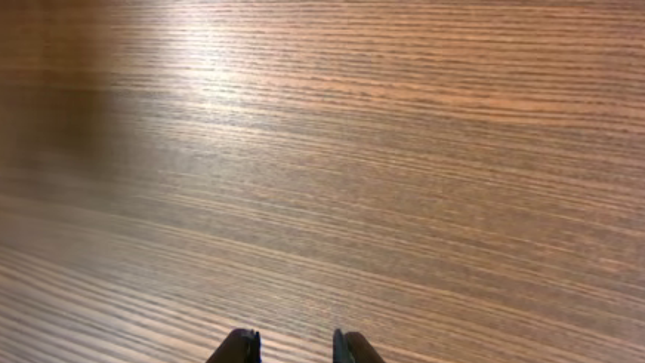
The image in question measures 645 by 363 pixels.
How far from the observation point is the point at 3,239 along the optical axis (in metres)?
0.337

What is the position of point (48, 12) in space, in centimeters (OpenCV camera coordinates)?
(-18.4, -11.3, 30.8)

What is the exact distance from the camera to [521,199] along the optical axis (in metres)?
0.223

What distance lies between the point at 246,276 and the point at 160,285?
61 mm

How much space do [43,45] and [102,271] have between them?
158 millimetres

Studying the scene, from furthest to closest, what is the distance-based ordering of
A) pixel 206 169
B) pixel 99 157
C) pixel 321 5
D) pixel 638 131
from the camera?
pixel 99 157 → pixel 206 169 → pixel 321 5 → pixel 638 131

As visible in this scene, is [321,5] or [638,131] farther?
[321,5]

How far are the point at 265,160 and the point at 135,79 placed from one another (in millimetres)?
101

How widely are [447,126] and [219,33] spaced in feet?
0.444

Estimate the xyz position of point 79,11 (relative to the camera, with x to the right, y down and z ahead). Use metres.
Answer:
(-0.157, -0.110, 0.299)

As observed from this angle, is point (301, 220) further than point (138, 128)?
No

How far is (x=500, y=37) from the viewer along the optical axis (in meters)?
0.220

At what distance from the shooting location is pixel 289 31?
253 millimetres

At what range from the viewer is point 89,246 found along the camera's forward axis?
310mm

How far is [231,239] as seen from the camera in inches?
10.78

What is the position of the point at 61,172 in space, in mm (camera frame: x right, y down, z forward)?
(-177, -6, 314)

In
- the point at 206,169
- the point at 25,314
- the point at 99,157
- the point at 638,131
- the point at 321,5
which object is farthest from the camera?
the point at 25,314

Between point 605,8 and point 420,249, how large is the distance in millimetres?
132

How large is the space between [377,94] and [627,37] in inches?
4.21

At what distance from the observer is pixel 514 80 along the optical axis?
220 millimetres

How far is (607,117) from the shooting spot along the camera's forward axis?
0.209 meters

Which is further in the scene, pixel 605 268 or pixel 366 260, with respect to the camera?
pixel 366 260

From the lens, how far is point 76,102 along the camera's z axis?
0.305 meters
